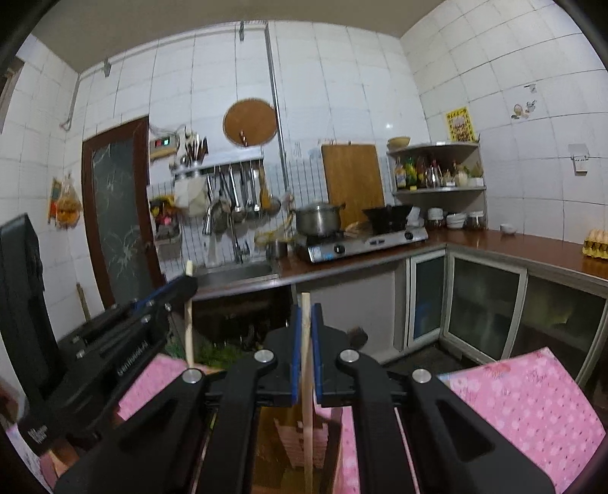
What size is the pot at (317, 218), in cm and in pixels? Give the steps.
Real size ≈ 23.5 cm
Edge pixels: (295, 219), (340, 219)
Size in pixels = 340 - 295 = 45 px
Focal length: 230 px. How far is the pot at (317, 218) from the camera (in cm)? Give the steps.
Distance from the camera = focal length · real size / size in pixels = 230 · 23.5 / 45 = 120.1 cm
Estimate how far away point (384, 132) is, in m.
1.60
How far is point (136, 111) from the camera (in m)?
1.14
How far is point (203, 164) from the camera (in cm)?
126.5
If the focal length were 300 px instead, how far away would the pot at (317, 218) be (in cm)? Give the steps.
Distance from the camera = focal length · real size / size in pixels = 300 · 23.5 / 45 = 156.7 cm
